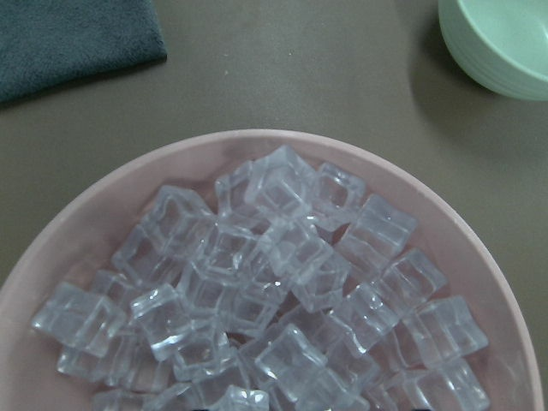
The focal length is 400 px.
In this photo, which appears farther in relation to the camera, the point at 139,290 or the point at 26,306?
the point at 139,290

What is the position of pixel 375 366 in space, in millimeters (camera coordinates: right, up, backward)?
(47, -76, -185)

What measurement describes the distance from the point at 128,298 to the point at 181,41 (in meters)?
0.18

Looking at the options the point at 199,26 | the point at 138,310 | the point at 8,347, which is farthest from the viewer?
the point at 199,26

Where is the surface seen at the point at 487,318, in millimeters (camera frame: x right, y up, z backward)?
(86, -46, -160)

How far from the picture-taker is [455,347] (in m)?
0.17

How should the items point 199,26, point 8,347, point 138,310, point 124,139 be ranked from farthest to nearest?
point 199,26 > point 124,139 > point 138,310 > point 8,347

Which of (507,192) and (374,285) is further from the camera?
(507,192)

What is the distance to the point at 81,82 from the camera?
25.7 centimetres

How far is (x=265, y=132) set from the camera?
157 mm

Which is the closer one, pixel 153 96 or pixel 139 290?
pixel 139 290

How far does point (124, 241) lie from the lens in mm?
175

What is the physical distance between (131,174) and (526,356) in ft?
0.54

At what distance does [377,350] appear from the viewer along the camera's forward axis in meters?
0.18

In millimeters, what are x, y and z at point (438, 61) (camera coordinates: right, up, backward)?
(118, 103, -284)

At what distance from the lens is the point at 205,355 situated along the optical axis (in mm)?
176

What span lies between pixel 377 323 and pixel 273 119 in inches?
5.77

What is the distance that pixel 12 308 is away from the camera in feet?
0.45

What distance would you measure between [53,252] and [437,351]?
15.8 centimetres

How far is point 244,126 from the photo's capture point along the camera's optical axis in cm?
26.1

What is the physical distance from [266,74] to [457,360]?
0.20 m

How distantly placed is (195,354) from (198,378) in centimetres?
1.1

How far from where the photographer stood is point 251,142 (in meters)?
0.16
